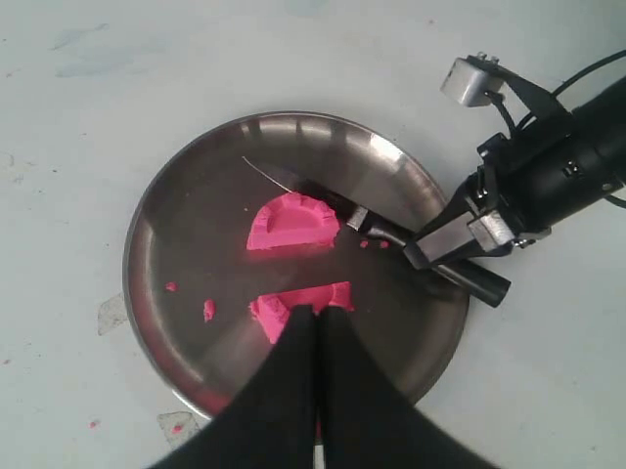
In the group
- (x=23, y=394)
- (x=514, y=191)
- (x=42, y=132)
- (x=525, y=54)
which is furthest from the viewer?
(x=525, y=54)

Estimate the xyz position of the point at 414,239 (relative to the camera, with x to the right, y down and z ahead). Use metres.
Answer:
(0.073, 0.019, 0.344)

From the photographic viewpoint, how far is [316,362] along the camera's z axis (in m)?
0.090

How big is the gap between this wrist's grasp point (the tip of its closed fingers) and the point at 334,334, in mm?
22

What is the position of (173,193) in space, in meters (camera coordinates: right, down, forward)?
(-0.110, -0.015, 0.381)

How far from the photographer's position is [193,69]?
44.5cm

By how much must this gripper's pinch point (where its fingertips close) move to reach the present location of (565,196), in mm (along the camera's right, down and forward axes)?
(135, -40, 142)

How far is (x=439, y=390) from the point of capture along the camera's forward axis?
352mm

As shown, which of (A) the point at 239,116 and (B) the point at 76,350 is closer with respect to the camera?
(B) the point at 76,350

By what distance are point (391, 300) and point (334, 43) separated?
10.35 inches

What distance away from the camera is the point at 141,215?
0.364 meters

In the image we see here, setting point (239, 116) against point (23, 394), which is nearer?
point (23, 394)

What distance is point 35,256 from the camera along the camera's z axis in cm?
35.5

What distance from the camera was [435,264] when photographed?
13.14 inches

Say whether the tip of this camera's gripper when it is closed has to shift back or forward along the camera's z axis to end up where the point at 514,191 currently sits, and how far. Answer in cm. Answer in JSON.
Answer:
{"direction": "forward", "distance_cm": 15.7}

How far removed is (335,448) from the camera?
63 millimetres

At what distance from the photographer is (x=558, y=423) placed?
0.352 metres

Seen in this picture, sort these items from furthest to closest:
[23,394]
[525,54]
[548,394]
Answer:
[525,54], [548,394], [23,394]

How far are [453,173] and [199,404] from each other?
28.1 cm

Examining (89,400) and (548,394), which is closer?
(89,400)

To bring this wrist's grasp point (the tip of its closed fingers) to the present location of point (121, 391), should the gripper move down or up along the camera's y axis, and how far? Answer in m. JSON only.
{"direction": "down", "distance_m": 0.088}

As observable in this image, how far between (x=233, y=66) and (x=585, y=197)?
0.320 meters

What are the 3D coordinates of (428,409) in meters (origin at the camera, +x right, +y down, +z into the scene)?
(0.083, 0.141, 0.345)

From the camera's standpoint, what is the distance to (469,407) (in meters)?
0.349

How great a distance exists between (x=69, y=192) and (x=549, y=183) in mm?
338

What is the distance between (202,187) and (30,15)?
0.789 ft

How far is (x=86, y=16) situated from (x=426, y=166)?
346 millimetres
